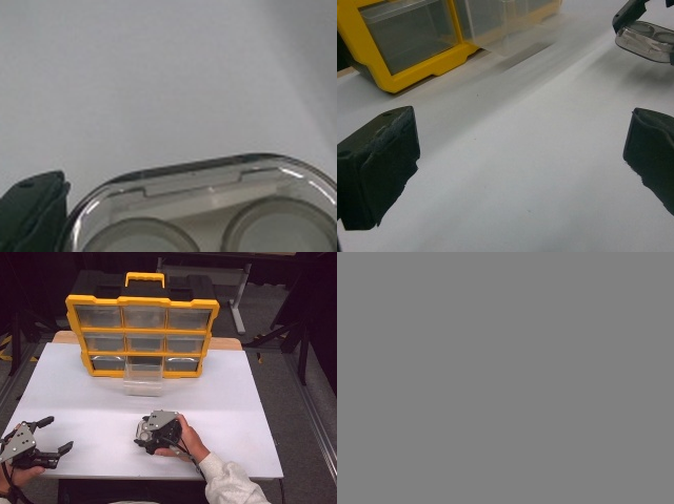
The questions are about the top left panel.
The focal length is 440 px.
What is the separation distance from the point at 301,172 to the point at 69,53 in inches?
5.26

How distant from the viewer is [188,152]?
0.166 metres

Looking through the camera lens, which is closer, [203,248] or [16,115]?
[203,248]

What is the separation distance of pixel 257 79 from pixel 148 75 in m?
0.048

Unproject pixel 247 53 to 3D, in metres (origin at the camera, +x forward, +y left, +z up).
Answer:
(0.207, -0.036, 0.033)

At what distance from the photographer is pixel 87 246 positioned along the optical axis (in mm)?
72

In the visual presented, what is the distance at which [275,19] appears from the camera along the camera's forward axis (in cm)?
22.7

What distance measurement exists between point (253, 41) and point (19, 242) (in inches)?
6.69

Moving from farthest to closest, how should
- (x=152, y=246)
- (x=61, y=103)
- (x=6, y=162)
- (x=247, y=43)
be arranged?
(x=247, y=43) → (x=61, y=103) → (x=6, y=162) → (x=152, y=246)

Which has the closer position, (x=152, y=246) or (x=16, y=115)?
(x=152, y=246)

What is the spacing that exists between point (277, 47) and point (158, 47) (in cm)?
5.8

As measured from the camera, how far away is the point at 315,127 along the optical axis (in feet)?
0.602

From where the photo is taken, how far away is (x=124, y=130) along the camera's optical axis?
0.553ft

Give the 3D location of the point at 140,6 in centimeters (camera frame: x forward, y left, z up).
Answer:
(21.8, 1.3, 5.7)

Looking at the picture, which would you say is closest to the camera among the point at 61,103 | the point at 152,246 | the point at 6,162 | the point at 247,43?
the point at 152,246

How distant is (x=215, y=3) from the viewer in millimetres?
228

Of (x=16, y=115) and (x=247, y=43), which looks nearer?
(x=16, y=115)

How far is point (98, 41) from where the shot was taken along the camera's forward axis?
19.8 cm

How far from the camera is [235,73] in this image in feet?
0.647

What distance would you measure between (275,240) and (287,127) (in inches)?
4.50

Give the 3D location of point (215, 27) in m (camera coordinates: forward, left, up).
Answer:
(0.216, -0.022, 0.047)

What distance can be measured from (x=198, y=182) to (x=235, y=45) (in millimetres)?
140

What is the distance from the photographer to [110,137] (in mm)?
165
